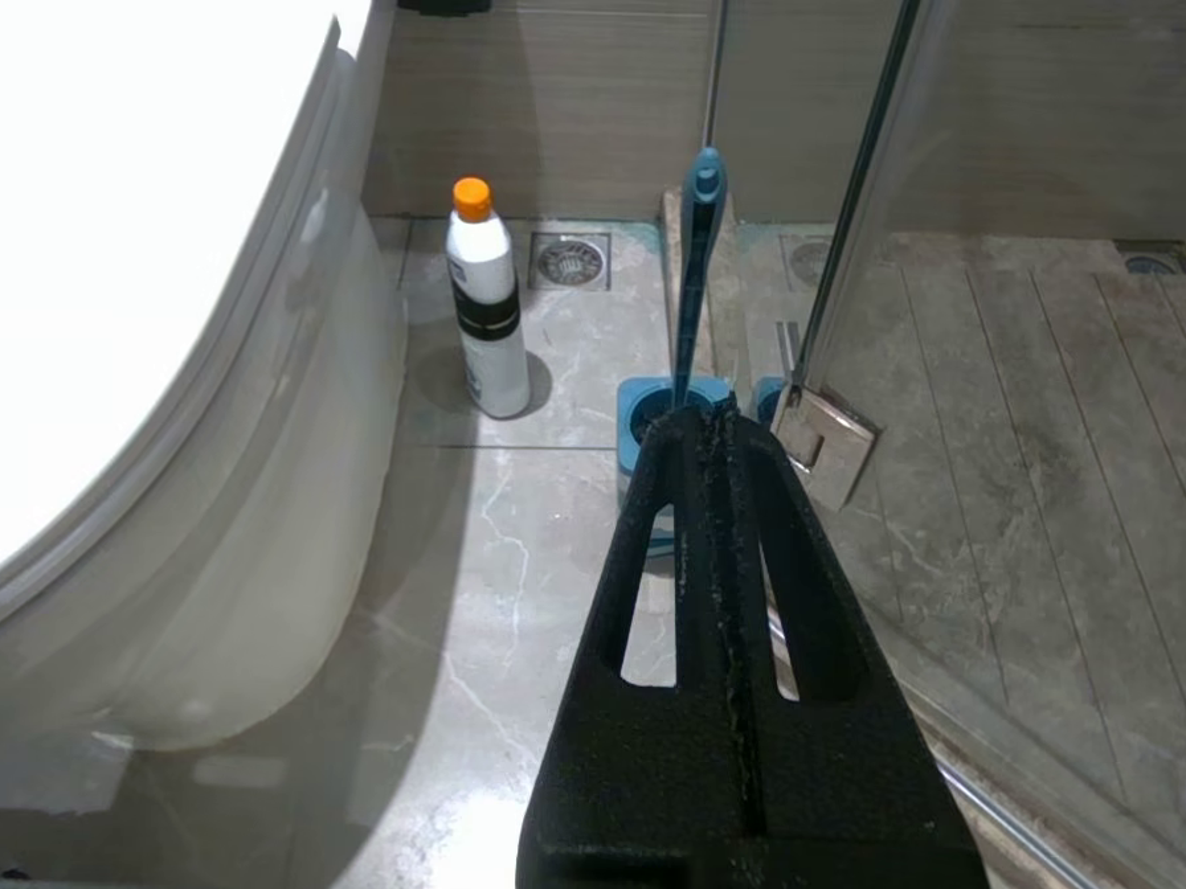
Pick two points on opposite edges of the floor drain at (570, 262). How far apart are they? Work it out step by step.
Physical span: about 8.5 cm
Opposite edges: (535, 262), (602, 262)
Apparent span = 602 - 535 = 67 px
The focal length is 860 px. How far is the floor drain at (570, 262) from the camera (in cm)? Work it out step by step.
Depth = focal length * physical span / apparent span = 860 * 8.5 / 67 = 109.1 cm
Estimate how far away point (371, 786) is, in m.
0.738
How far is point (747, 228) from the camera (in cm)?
105.8
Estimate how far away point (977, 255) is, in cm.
40.3
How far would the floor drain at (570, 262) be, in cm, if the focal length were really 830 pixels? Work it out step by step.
Depth = focal length * physical span / apparent span = 830 * 8.5 / 67 = 105.3 cm
